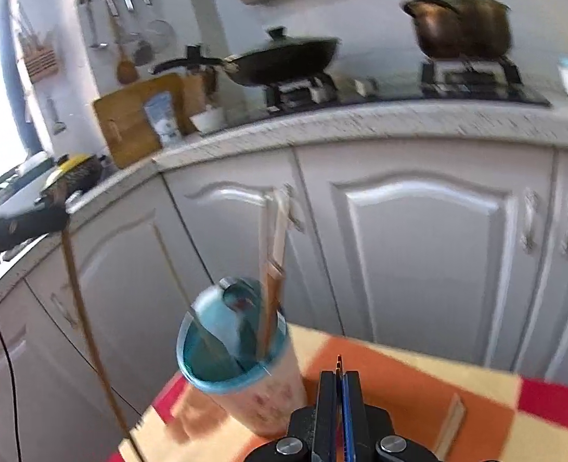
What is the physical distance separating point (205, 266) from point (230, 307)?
0.673 m

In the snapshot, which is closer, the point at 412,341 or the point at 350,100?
the point at 350,100

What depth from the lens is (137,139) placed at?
3.341 feet

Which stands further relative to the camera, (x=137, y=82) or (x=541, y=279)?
(x=137, y=82)

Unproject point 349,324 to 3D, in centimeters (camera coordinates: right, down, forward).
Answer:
(16.2, 23.1, 76.2)

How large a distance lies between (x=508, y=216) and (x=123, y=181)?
82.4 cm

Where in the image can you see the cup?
[245,373]

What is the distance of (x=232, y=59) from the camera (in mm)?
710

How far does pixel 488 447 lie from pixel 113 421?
0.909 metres

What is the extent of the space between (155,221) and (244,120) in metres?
0.356

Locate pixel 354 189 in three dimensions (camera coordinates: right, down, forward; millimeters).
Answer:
(123, -75, 562)

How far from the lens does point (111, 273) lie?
740 mm

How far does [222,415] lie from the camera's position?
35.4 cm

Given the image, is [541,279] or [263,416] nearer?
[263,416]

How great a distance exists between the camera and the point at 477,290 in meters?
0.508

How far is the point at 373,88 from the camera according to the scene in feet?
1.805

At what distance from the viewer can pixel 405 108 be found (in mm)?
416

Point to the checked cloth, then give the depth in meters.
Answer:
(526, 415), 0.219 meters

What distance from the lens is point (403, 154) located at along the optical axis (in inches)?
18.62
